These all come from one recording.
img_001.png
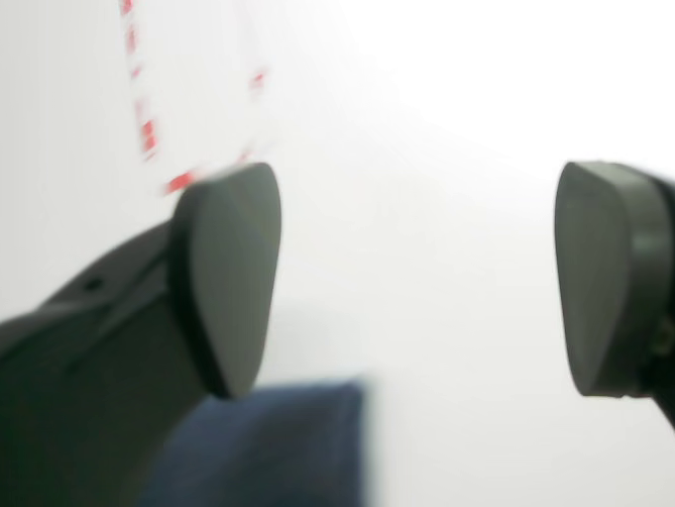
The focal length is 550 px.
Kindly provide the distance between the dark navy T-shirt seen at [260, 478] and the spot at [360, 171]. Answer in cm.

Straight line: 14.8 centimeters.

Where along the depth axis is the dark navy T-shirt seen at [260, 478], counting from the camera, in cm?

It's roughly 26.6 centimeters from the lens.

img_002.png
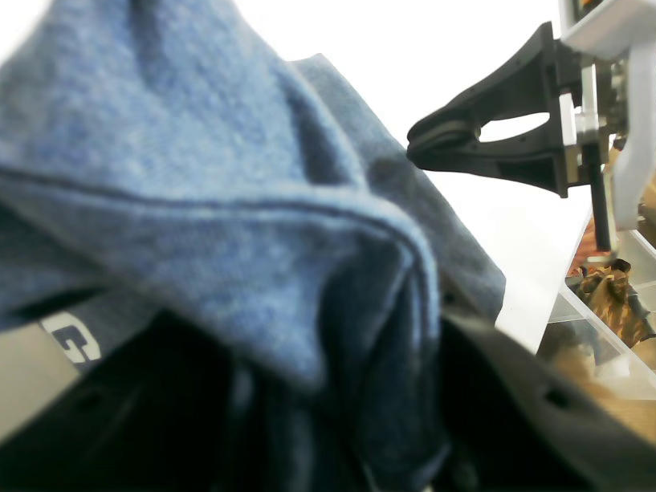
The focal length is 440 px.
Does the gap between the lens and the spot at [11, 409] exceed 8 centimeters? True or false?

true

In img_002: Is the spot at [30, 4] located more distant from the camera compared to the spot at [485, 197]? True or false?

false

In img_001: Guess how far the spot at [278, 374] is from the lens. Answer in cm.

Roughly 26.7 centimeters.

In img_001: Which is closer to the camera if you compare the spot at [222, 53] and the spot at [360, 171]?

Should be the spot at [360, 171].

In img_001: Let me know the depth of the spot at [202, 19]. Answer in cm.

Approximately 32.9 centimeters.

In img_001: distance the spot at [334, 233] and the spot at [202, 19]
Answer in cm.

Straight line: 16.3 centimeters.

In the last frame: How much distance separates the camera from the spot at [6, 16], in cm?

Close to 22.2 centimeters.

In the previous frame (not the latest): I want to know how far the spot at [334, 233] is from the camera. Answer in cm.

It's 25.9 centimeters away.

